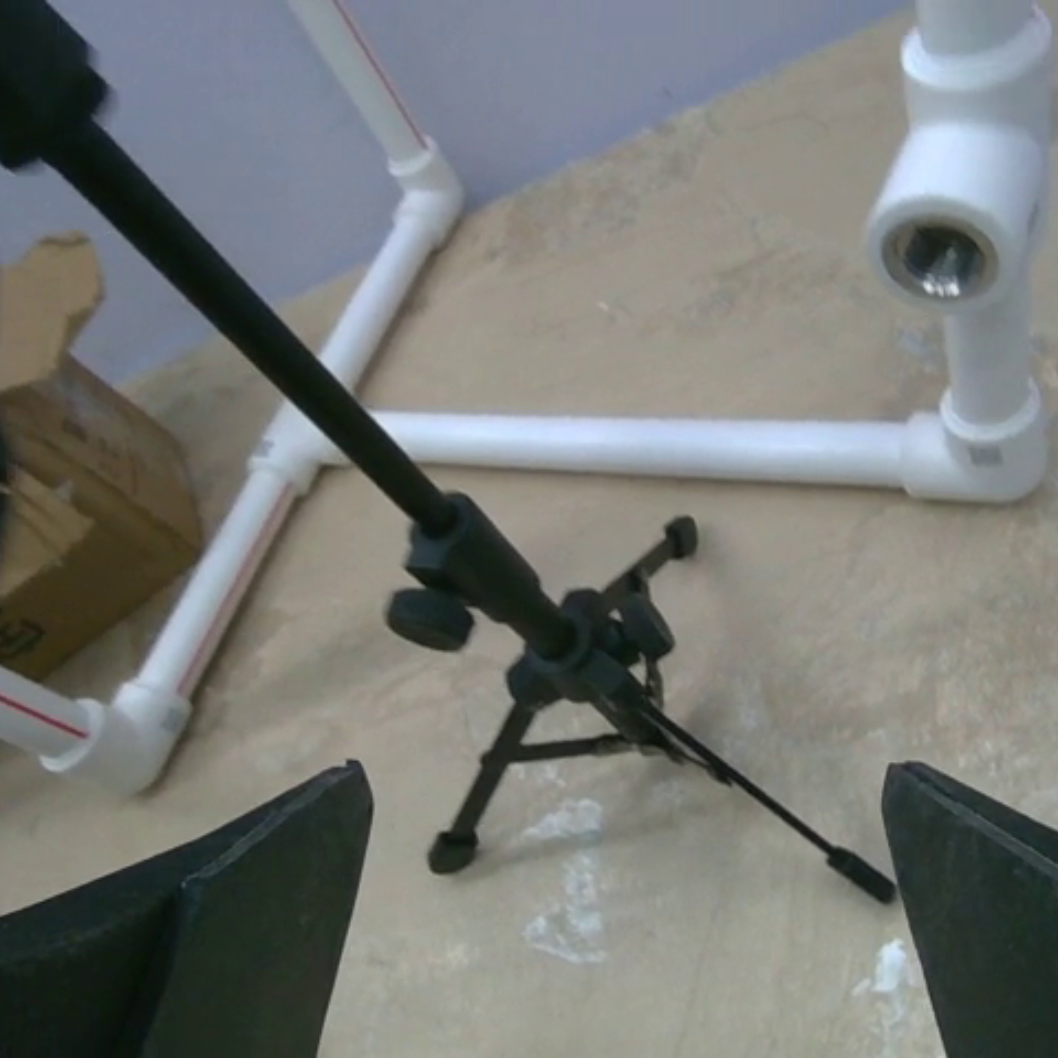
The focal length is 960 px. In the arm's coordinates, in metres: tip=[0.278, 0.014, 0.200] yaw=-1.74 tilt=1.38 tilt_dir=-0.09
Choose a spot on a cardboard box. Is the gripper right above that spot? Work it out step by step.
Cardboard box: at (100, 534)
Where the gripper would land: (872, 997)
Gap right in the image ≈ -0.333 m
Gap up in the image ≈ 0.224 m
Image right, in the arm's axes = (cos(yaw), sin(yaw)) = (cos(-1.74), sin(-1.74)) = (-0.168, -0.986)
Image up, in the arm's axes = (-sin(yaw), cos(yaw)) = (0.986, -0.168)
Move = gap right × image right + gap up × image up = -0.333 × (-0.168, -0.986) + 0.224 × (0.986, -0.168) = (0.277, 0.291) m
Goal = tip + move = (0.278, 0.014) + (0.277, 0.291) = (0.555, 0.305) m
Distance to move = √(0.277² + 0.291²) = 0.402 m
Lined up (within 0.02 m)? 0.402 ≥ 0.02, so no
